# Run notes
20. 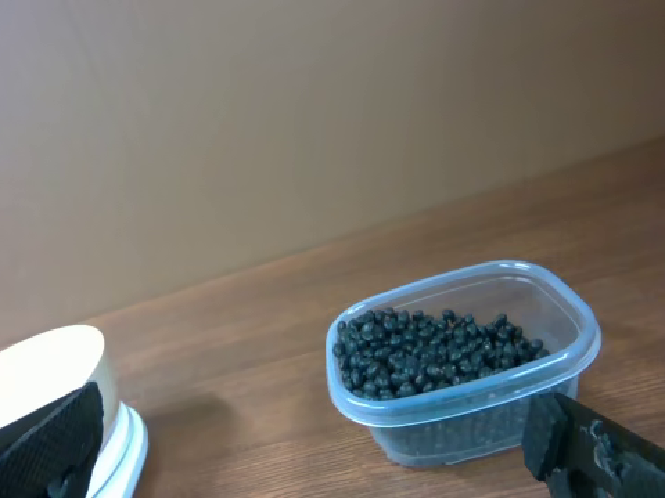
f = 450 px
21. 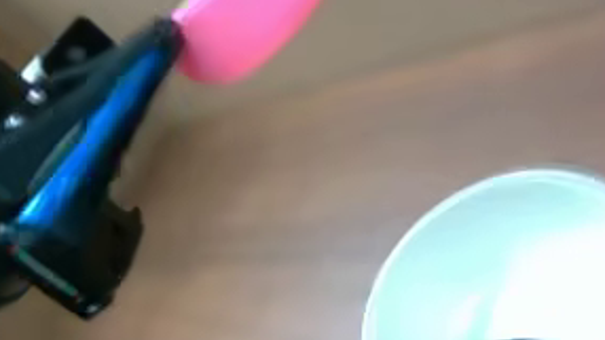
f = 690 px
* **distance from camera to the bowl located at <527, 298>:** 46.7 cm
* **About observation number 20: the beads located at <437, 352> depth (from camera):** 29.2 cm
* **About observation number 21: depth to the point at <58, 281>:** 25.0 cm
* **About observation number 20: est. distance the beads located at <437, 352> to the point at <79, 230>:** 54.0 cm
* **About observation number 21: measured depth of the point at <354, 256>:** 66.6 cm
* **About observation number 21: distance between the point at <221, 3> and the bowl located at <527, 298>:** 31.6 cm
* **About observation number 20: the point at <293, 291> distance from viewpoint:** 55.3 cm
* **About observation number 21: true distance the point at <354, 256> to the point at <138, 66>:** 46.3 cm
